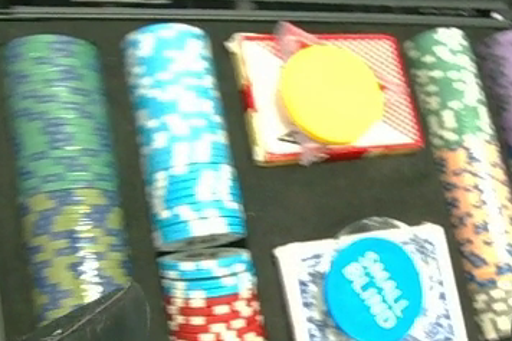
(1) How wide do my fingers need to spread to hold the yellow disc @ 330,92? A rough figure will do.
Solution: 5cm.
